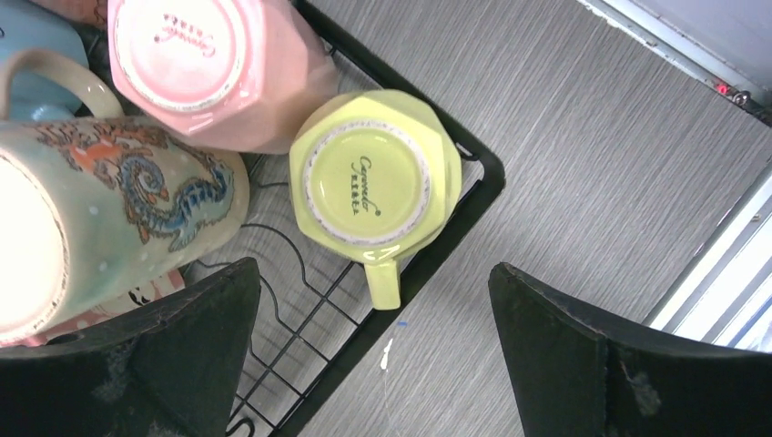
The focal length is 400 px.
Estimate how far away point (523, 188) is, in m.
0.280
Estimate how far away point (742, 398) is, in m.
0.049
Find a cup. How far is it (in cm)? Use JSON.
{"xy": [373, 154], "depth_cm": 14.3}
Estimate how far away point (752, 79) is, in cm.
29.5
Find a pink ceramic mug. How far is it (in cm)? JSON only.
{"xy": [223, 67], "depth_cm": 14.0}
